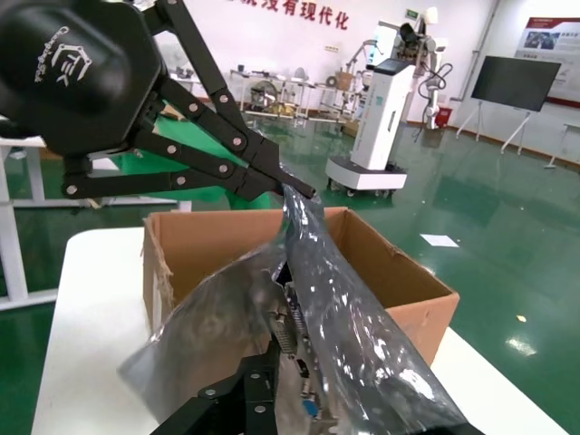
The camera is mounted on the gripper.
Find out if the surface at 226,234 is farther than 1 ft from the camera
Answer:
yes
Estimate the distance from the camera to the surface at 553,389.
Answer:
4.9 ft
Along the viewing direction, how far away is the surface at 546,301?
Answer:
6.9 ft
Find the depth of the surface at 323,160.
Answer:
13.4 ft
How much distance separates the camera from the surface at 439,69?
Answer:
9.5 ft
